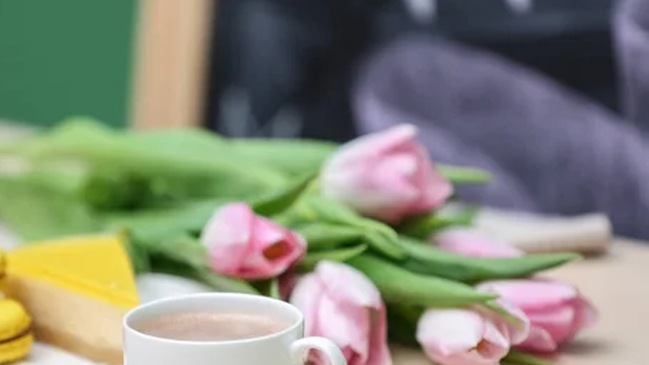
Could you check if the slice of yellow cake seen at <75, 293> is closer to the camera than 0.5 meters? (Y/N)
N.
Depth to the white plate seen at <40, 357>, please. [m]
1.005 meters.
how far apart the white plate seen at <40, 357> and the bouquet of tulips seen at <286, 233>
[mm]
136 millimeters.
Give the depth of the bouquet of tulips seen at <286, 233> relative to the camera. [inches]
39.4 inches.
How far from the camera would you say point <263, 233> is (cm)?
100.1 centimeters.
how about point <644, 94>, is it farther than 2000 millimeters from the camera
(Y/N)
N.
